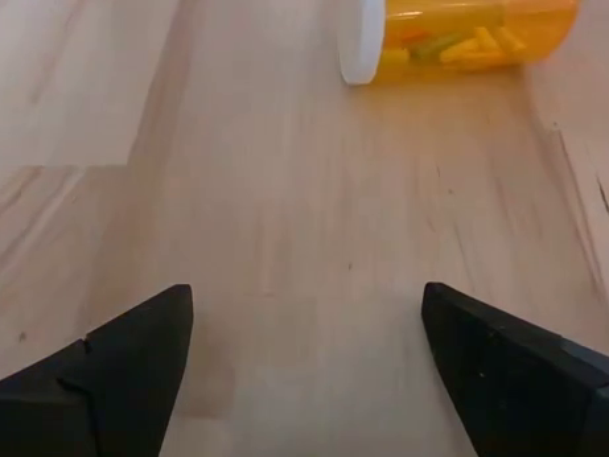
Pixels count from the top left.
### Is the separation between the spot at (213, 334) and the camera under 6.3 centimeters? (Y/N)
N.

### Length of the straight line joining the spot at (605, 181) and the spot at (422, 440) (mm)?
94 millimeters.

